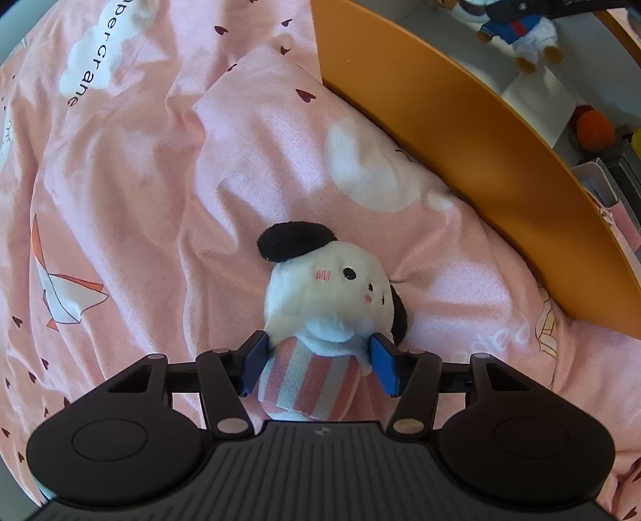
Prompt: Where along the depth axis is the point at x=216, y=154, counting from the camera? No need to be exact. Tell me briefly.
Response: Somewhere near 17 centimeters.

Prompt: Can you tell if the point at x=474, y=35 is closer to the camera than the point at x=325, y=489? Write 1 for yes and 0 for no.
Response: 0

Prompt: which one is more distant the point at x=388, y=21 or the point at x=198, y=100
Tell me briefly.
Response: The point at x=198, y=100, I'd say.

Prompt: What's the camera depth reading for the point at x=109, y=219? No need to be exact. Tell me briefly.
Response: Looks like 17 centimeters.

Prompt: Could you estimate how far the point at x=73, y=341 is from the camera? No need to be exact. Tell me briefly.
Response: 18 centimeters from the camera.

